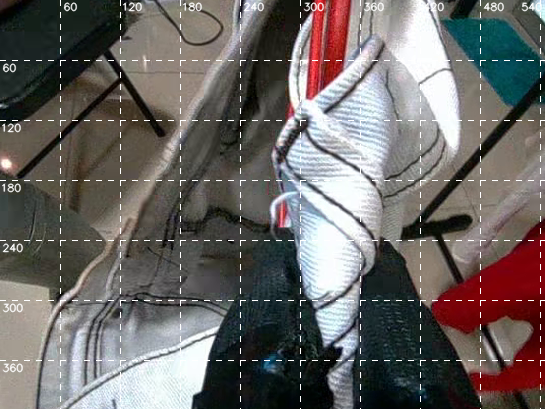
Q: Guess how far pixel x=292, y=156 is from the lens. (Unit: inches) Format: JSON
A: {"result_in": 2.5}
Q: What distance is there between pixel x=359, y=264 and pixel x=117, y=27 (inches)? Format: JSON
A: {"result_in": 34.9}
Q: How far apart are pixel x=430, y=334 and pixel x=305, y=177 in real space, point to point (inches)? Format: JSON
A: {"result_in": 1.2}
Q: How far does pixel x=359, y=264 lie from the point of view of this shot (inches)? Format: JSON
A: {"result_in": 2.5}
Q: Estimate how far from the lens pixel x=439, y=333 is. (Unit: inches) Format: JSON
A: {"result_in": 2.4}
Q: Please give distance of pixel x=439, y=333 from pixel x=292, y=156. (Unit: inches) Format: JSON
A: {"result_in": 1.4}
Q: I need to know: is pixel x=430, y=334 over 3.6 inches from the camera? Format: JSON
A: {"result": false}
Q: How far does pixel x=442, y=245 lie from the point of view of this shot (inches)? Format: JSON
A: {"result_in": 40.9}
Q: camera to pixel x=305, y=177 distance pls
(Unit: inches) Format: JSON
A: {"result_in": 2.5}
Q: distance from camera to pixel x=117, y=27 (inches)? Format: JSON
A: {"result_in": 31.9}
